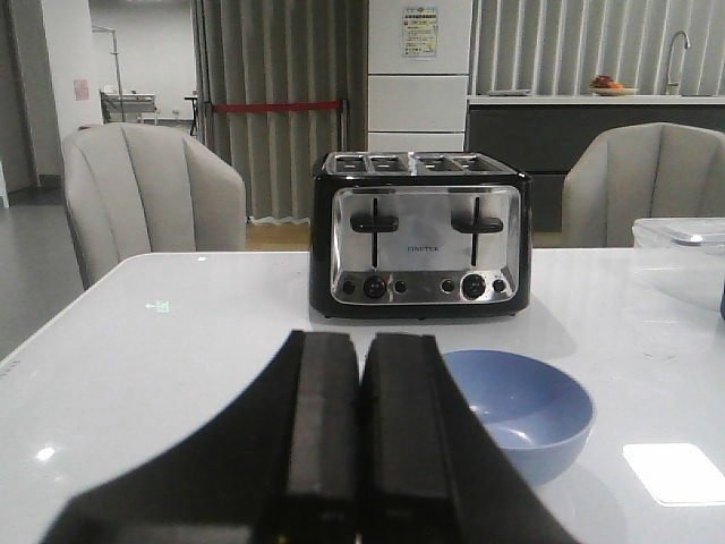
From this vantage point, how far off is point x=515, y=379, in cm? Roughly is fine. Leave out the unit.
46
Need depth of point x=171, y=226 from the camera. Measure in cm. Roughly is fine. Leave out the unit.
157
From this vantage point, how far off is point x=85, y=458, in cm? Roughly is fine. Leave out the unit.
42
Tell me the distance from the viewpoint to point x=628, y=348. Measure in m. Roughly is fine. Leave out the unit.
0.60
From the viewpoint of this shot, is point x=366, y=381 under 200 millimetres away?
Yes.
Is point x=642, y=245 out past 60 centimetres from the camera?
Yes.
